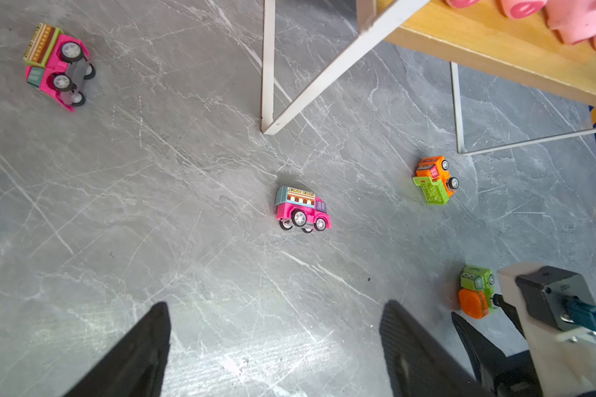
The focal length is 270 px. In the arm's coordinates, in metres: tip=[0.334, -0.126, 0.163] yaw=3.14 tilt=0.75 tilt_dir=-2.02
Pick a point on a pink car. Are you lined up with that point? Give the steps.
Pink car: pixel (302, 211)
Going straight down, the gripper lands at: (209, 260)
Gap right in the image ≈ 0.072 m
Gap up in the image ≈ 0.038 m
Image right, in the arm's axes = (cos(yaw), sin(yaw)) = (cos(3.14), sin(3.14)) = (-1.000, 0.002)
Image up, in the arm's axes = (-sin(yaw), cos(yaw)) = (-0.002, -1.000)
Move = gap right × image right + gap up × image up = 0.072 × (-1.000, 0.002) + 0.038 × (-0.002, -1.000) = (-0.072, -0.038) m
New position = tip + move = (0.334, -0.126) + (-0.072, -0.038) = (0.262, -0.164) m
Length of the move = √((-0.072)² + (-0.038)²) = 0.081 m
Lined up (within 0.02 m)? 0.081 ≥ 0.02, so no
